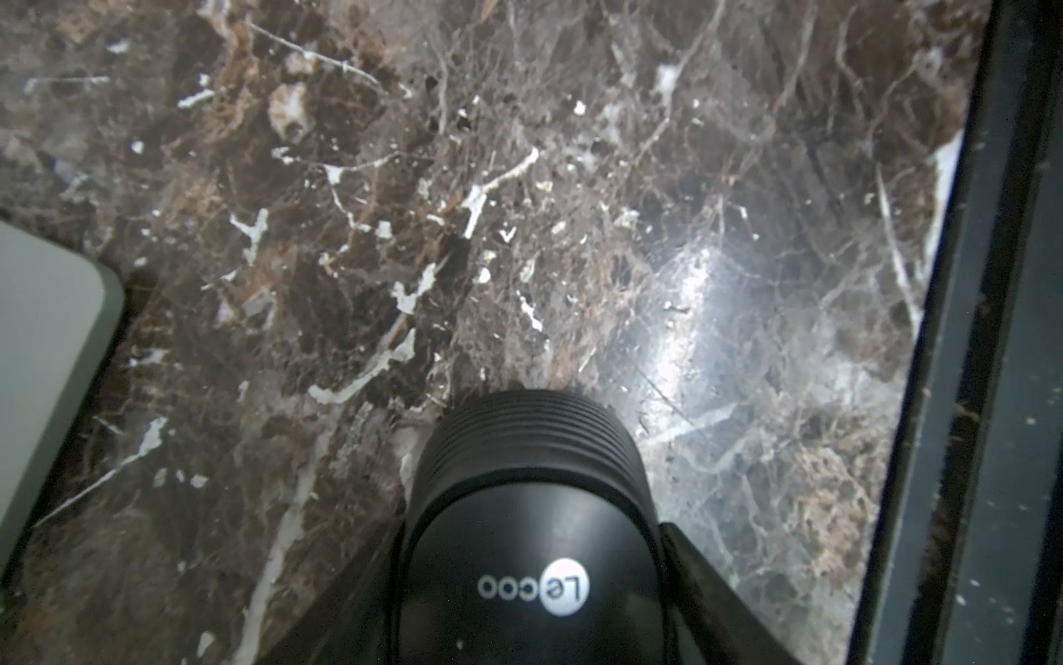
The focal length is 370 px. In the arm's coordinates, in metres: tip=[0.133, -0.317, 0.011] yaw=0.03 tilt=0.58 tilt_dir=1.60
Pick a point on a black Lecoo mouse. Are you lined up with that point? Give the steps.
Black Lecoo mouse: pixel (530, 519)
Going straight down, the gripper lands at: (527, 542)
Gap right in the image ≈ 0.000 m
Gap up in the image ≈ 0.014 m
Image right, in the arm's axes = (cos(yaw), sin(yaw)) = (cos(0.03), sin(0.03)) = (1.000, 0.030)
Image up, in the arm's axes = (-sin(yaw), cos(yaw)) = (-0.030, 1.000)
Move = gap right × image right + gap up × image up = 0.000 × (1.000, 0.030) + 0.014 × (-0.030, 1.000) = (0.000, 0.014) m
Target = tip + move = (0.133, -0.317) + (0.000, 0.014) = (0.133, -0.303) m
Length of the move = √(0.000² + 0.014²) = 0.014 m
Lined up (within 0.02 m)? 0.014 < 0.02, so yes
